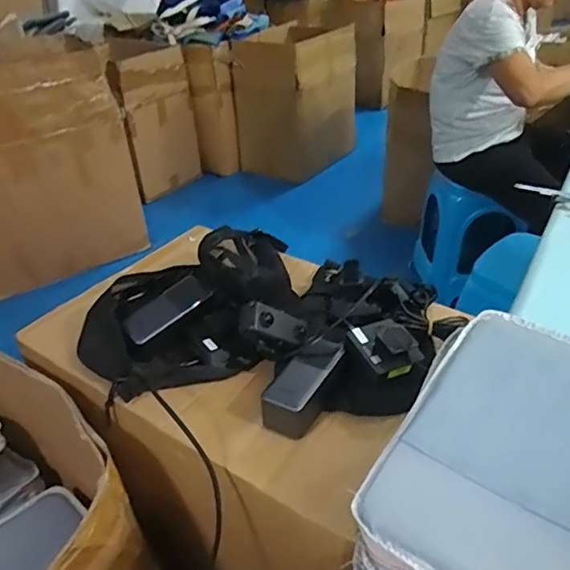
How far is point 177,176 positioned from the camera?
2.865m

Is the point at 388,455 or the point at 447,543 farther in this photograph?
the point at 388,455

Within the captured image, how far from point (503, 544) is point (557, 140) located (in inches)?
63.80

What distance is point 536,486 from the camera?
1.389 ft

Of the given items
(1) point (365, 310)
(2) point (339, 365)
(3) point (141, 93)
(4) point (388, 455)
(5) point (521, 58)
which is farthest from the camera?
(3) point (141, 93)

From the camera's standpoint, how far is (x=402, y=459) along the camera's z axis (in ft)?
1.484

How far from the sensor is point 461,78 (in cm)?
156.2

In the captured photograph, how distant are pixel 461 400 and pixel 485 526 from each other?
11.2cm

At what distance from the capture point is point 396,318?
29.99 inches

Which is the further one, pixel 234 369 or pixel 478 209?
pixel 478 209

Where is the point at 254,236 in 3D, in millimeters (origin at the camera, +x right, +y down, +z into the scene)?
(-51, -83, 921)

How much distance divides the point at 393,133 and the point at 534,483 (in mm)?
1953

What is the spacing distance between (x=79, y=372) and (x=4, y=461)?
0.292 m

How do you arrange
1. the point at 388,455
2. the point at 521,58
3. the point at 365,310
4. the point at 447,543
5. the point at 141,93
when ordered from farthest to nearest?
the point at 141,93
the point at 521,58
the point at 365,310
the point at 388,455
the point at 447,543

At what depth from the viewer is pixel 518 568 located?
385mm

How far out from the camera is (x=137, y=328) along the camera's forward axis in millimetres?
724

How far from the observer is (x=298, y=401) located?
0.607m

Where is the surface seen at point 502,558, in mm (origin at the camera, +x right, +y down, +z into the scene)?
(158, 199, 393)

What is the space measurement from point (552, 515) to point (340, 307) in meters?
0.424

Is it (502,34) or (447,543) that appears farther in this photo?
(502,34)

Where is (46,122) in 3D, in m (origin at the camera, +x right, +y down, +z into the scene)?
(-0.844, -0.575, 1.904)

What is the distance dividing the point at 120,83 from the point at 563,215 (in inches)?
78.48

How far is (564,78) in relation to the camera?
1.342 meters
